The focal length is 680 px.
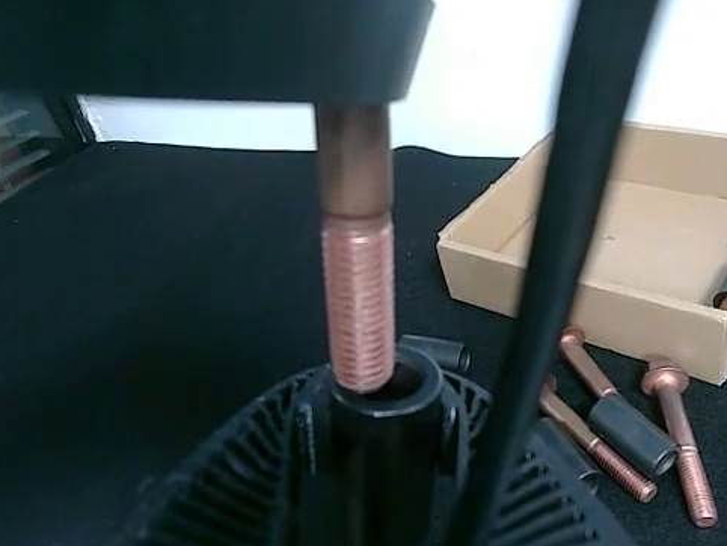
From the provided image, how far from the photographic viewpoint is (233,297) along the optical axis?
413 millimetres

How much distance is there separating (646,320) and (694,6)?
20.4cm

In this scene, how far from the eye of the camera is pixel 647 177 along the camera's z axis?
402 millimetres

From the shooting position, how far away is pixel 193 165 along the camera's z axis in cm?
60.3

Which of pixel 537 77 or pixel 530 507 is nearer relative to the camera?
pixel 530 507

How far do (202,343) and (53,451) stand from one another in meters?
0.09

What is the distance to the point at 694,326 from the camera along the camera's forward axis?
0.859ft

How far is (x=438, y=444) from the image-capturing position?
11.8 cm

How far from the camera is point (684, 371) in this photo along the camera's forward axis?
277 mm

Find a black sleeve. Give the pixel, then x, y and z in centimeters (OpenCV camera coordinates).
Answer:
[383,453], at (0.3, 3.0, 11.2)

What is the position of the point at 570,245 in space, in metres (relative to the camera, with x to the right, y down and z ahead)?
(0.019, -0.003, 0.060)

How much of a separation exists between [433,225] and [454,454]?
0.33m

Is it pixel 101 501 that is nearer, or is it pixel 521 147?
pixel 101 501

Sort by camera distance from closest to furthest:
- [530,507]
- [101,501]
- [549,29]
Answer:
[530,507]
[101,501]
[549,29]

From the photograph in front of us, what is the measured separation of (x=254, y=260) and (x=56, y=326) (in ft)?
0.41

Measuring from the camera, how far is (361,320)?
0.10m

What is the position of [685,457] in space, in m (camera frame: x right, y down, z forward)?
(0.122, 0.070, 0.247)

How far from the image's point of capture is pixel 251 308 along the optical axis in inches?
15.72
